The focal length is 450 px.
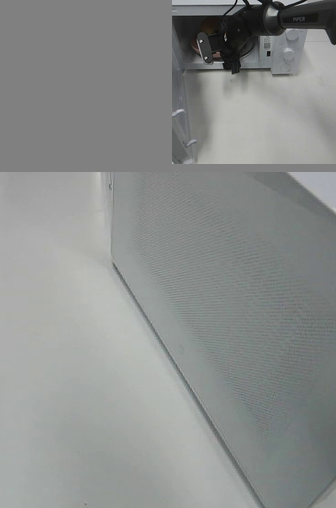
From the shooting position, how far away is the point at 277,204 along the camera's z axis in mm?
245

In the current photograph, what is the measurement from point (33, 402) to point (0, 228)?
0.854ft

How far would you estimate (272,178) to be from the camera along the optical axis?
24.3cm

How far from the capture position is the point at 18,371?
0.426 m

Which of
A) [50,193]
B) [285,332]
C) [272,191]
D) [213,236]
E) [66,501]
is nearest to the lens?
[272,191]

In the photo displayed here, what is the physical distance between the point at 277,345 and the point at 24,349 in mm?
262

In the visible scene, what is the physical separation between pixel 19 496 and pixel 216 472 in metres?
0.155

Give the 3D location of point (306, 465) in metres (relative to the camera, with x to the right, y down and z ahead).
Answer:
(0.088, 0.079, 0.292)

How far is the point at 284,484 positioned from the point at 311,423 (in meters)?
0.073

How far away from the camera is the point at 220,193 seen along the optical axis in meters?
0.292

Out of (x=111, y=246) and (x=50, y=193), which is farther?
(x=50, y=193)

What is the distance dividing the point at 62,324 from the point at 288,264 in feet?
0.921

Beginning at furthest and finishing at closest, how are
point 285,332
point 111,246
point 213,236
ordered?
point 111,246
point 213,236
point 285,332

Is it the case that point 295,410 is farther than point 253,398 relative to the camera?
No

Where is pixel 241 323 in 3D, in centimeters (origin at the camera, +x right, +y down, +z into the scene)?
(5.1, -1.1, 31.3)

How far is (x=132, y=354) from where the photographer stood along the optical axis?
1.483ft

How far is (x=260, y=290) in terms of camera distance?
0.927 ft

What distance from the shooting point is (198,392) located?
41.8 centimetres

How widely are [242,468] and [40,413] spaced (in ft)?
0.589

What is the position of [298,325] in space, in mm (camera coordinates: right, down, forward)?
(75, -8, 259)

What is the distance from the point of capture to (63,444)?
15.13 inches

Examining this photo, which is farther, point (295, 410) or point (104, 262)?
point (104, 262)

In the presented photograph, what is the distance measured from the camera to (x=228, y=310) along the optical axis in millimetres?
324
